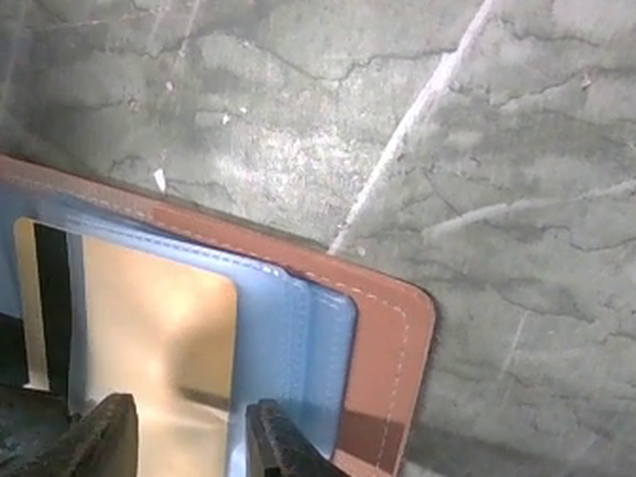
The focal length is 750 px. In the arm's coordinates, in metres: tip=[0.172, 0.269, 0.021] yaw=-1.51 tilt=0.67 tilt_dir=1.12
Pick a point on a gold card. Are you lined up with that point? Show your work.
Gold card: pixel (158, 324)
Going straight down, the gripper lands at: (230, 381)
Gap right in the picture ≈ -0.018 m
Gap up in the picture ≈ 0.008 m
Picture right, in the arm's axes = (cos(yaw), sin(yaw)) = (cos(-1.51), sin(-1.51)) = (0.061, -0.998)
Picture up, in the arm's axes = (-sin(yaw), cos(yaw)) = (0.998, 0.061)
Move = gap right · picture right + gap up · picture up = -0.018 · (0.061, -0.998) + 0.008 · (0.998, 0.061) = (0.007, 0.018) m
New position = tip + move = (0.172, 0.269) + (0.007, 0.018) = (0.179, 0.287) m
Distance to move = √(0.007² + 0.018²) = 0.019 m
Lined up (within 0.02 m)? 0.019 < 0.02, so yes
